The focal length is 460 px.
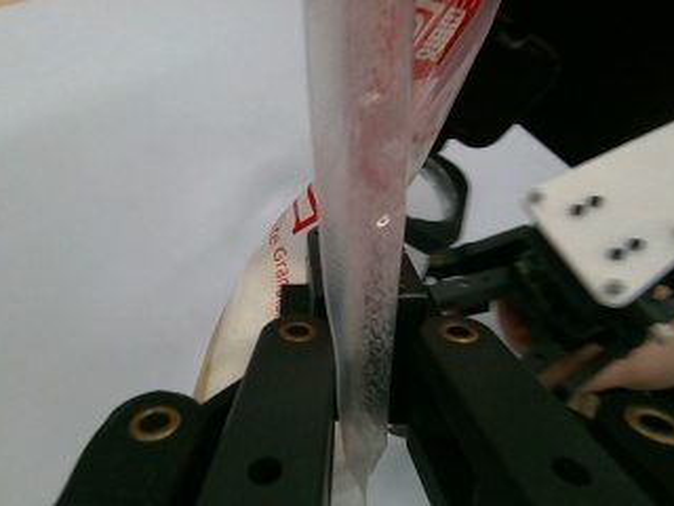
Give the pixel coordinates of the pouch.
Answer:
(363, 180)

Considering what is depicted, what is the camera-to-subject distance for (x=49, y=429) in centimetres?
20.6

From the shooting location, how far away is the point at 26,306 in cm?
22.6

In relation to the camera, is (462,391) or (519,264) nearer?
(462,391)

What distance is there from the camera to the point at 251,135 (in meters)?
0.355

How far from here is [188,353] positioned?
254 millimetres

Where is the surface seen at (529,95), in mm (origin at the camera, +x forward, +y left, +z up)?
(277, -113, 93)

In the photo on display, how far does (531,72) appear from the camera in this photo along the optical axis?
269 millimetres

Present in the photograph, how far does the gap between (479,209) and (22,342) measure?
36.8 cm

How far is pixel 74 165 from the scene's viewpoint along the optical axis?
0.277 meters

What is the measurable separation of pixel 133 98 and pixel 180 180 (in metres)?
0.077

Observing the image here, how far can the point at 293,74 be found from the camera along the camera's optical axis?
1.347ft

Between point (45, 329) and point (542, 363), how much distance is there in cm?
24.6

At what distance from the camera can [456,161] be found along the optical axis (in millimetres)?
450

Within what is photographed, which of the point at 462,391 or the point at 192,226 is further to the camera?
the point at 192,226

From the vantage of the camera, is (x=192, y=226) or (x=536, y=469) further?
(x=192, y=226)

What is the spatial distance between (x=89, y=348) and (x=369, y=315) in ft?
0.685

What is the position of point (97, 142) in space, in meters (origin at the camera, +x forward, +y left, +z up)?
(0.292, 0.159, 0.074)
